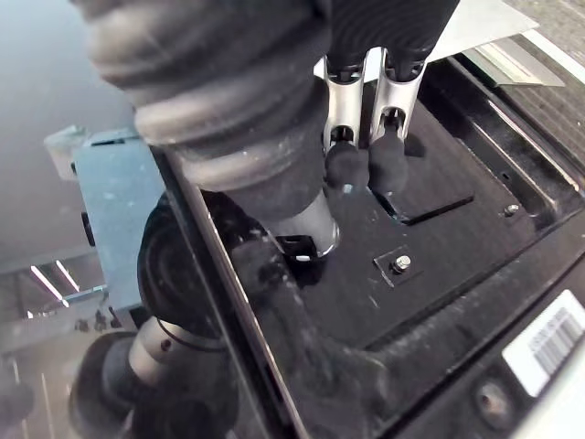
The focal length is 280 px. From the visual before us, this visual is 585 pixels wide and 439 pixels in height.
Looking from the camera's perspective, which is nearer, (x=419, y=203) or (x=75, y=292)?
(x=75, y=292)

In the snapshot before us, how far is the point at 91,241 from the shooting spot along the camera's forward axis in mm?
76

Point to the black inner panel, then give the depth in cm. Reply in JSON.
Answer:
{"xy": [439, 238], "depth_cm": 11.6}

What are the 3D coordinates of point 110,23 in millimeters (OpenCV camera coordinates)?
(-19, -22, 29)

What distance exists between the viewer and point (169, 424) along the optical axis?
5.3cm

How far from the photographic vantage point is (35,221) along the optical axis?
91 mm

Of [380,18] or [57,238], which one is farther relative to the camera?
[57,238]

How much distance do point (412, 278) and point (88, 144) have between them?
0.110m

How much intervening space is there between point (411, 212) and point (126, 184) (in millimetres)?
106

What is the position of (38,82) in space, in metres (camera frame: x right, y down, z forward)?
(-0.121, -0.072, 0.134)

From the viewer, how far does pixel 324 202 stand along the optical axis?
86mm

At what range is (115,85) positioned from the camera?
1.37 inches

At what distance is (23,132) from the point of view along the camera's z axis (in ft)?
0.468

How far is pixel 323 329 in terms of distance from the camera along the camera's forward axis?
69mm

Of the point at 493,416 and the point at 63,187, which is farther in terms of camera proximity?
the point at 63,187

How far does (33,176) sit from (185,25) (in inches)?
4.38

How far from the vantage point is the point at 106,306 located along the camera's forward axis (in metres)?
0.070
